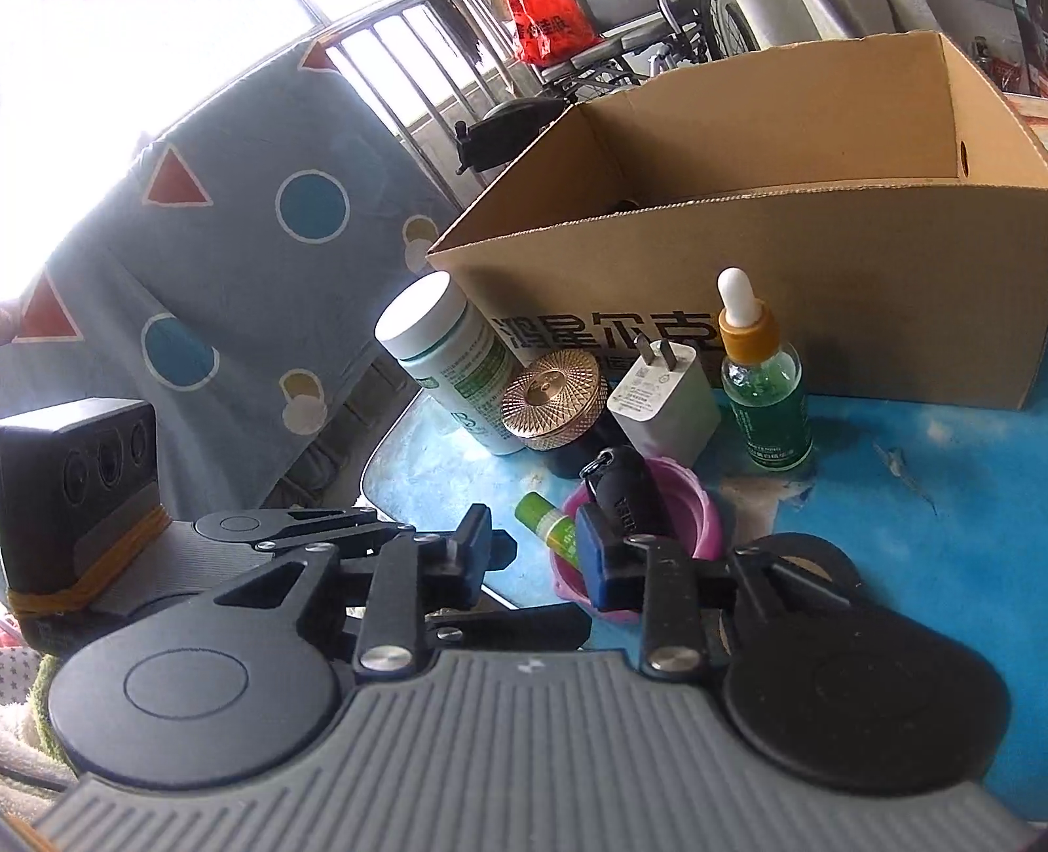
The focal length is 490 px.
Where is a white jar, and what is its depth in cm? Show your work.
Position in the image: (438, 335)
Edge pixels: (433, 396), (498, 335)
Apparent size = sqrt((498 - 433)^2 + (396 - 335)^2) = 89 px
Physical size: about 5.0 cm
Distance = focal length * physical size / apparent size = 490 * 5.0 / 89 = 27.5 cm
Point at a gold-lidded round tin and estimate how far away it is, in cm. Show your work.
Position in the image: (555, 404)
Edge pixels: (523, 442), (606, 383)
Apparent size = sqrt((606 - 523)^2 + (442 - 383)^2) = 102 px
Physical size: about 5.3 cm
Distance = focal length * physical size / apparent size = 490 * 5.3 / 102 = 25.5 cm
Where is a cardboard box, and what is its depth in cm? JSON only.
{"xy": [820, 149], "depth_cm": 29.1}
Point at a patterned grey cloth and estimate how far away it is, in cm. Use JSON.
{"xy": [223, 291], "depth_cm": 107.0}
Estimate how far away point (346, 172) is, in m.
1.276
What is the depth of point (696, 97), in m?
0.313
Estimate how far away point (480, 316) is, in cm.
27.2
